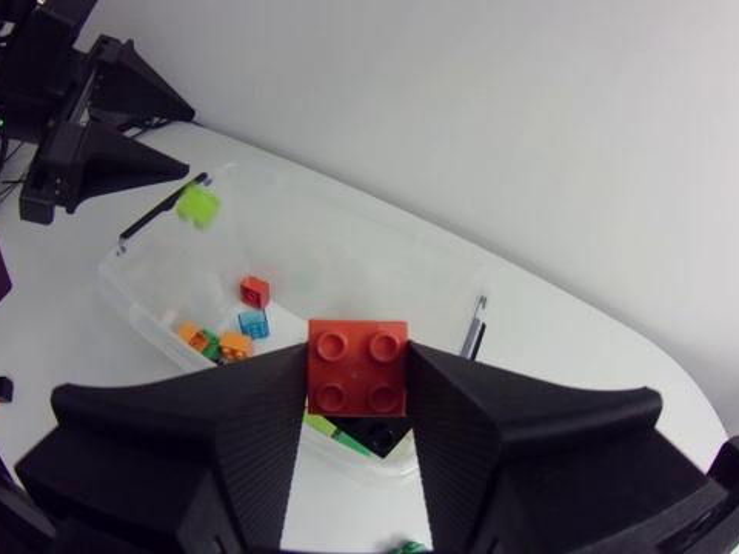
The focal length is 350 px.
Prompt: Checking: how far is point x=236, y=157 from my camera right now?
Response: 0.642 m.

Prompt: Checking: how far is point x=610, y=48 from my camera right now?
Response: 0.270 m.

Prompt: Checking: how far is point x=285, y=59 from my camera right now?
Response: 0.511 m.

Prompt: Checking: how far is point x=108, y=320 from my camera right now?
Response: 0.374 m.

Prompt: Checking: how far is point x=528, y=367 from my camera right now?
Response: 0.415 m.

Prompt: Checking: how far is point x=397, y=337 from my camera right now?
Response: 0.108 m.

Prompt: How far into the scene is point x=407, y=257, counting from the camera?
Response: 0.295 m.

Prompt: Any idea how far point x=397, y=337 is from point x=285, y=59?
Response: 0.585 m.

